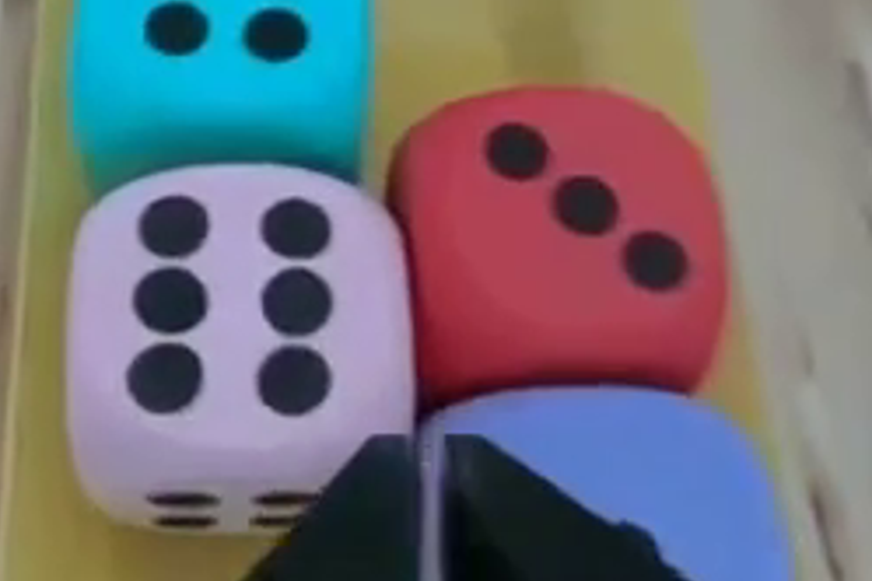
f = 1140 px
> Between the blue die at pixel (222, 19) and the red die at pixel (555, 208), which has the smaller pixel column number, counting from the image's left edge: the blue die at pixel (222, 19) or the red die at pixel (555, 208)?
the blue die
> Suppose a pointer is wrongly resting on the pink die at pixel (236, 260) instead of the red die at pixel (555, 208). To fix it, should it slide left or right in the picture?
right
